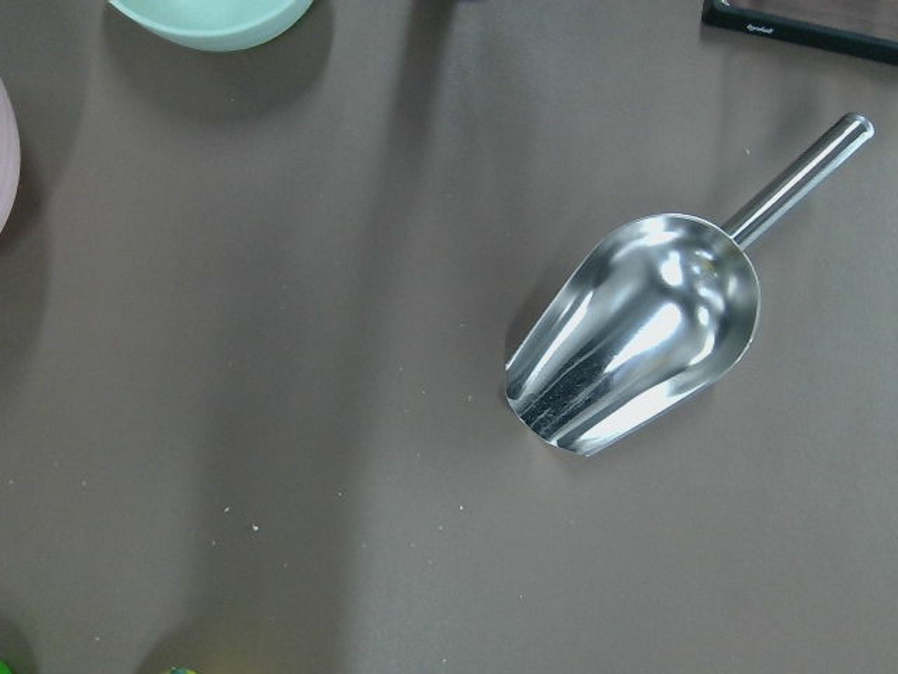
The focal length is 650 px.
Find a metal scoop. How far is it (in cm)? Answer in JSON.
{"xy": [640, 330], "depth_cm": 35.2}
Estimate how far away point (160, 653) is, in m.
0.364
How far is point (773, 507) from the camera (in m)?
0.379
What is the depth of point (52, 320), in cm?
37.2
